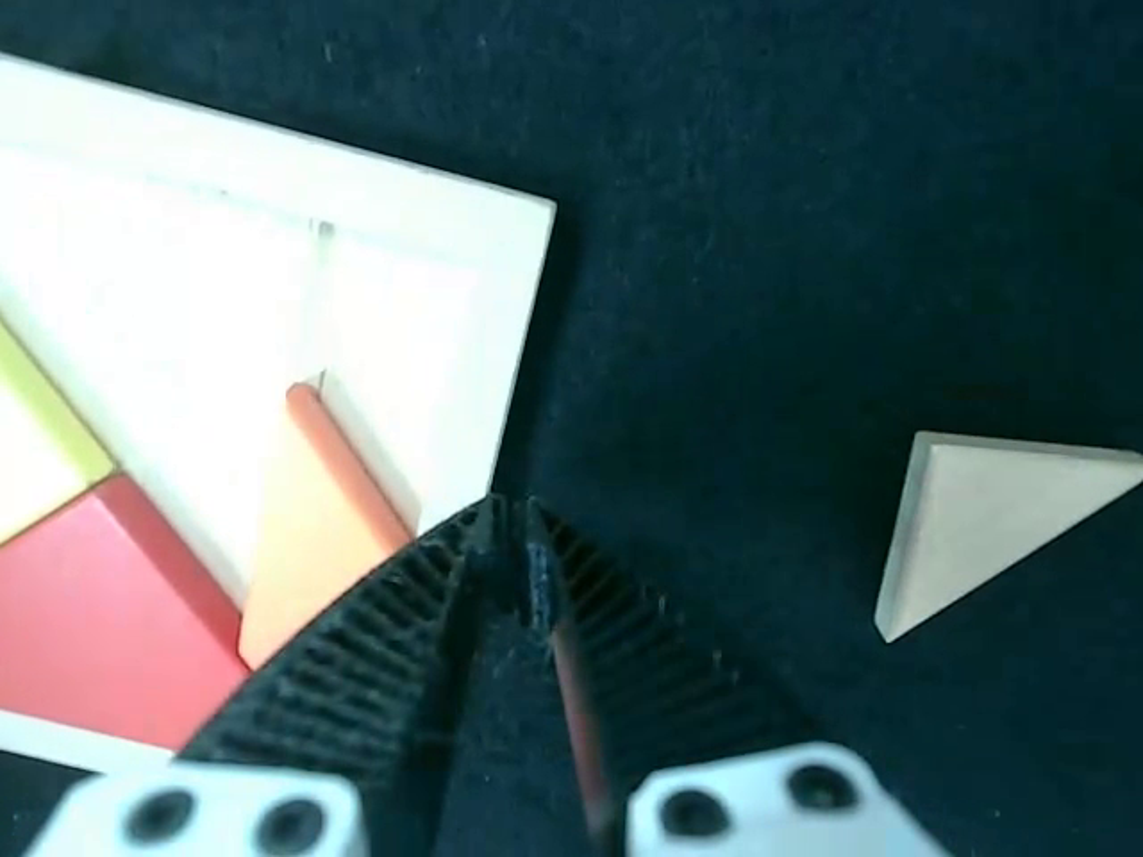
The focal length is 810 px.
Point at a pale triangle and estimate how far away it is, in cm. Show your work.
Location: (992, 518)
Endpoints: (940, 434), (1020, 559)
Size in the image = sqrt((1020 - 940)^2 + (559 - 434)^2) = 148 px
True size ≈ 2.4 cm
Depth = focal length * true size / size in the image = 810 * 2.4 / 148 = 13.1 cm
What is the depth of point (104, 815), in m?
0.072
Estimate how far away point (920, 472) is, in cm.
12.9
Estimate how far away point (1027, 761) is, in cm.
15.1
